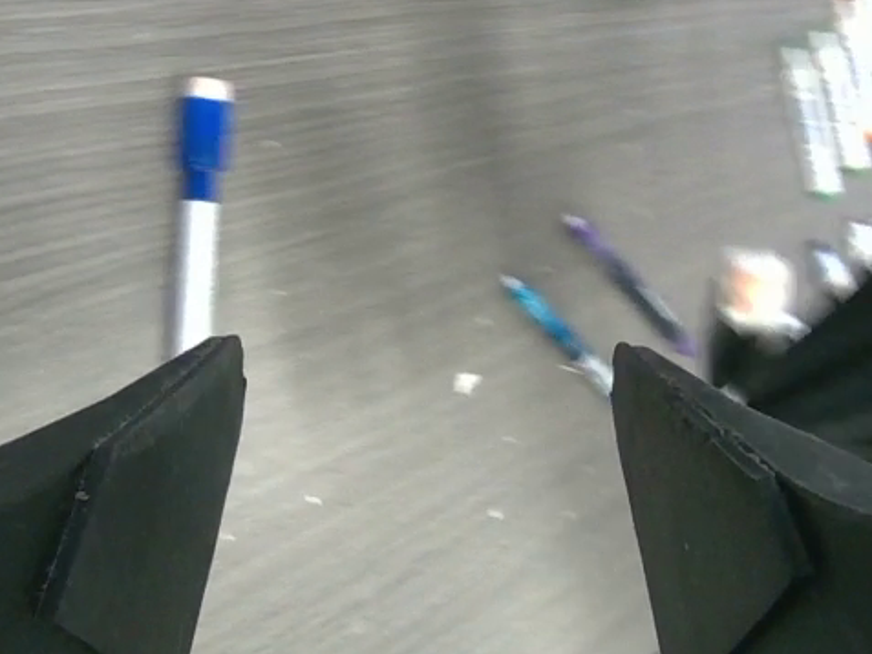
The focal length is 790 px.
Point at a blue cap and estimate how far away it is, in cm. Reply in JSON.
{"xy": [203, 112], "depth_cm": 25.2}
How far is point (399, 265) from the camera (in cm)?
31.5
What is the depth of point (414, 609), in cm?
32.1
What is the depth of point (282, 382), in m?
0.283
